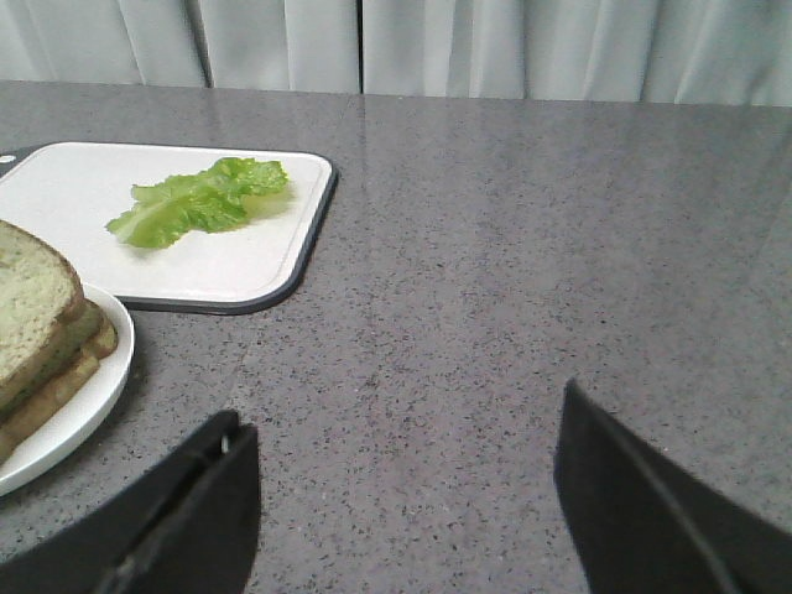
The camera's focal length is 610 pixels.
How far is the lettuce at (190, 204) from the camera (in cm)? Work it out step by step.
Real size ≈ 15.0 cm
Edges: (109, 230), (287, 175)
Apparent size = √((287 − 109)² + (230 − 175)²) = 186 px
Depth = focal length × real size / apparent size = 610 × 15.0 / 186 = 49.2 cm
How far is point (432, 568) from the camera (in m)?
0.28
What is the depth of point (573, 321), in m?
0.42
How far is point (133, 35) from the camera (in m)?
0.75
